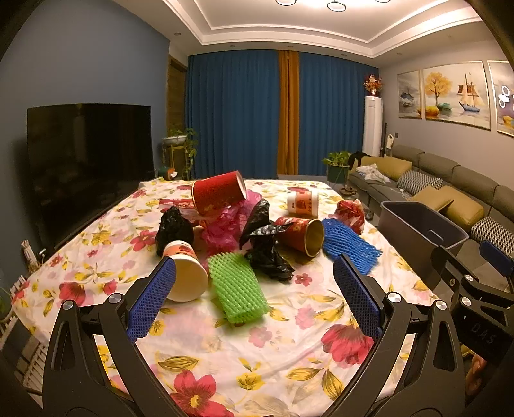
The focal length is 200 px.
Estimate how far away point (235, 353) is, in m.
0.186
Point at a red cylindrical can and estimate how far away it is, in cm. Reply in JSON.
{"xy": [215, 193], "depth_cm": 34.0}
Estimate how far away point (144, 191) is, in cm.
69.2
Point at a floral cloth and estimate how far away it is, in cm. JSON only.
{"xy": [286, 364], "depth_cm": 17.3}
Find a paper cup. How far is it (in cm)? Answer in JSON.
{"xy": [302, 239], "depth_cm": 33.9}
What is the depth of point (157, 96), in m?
2.021
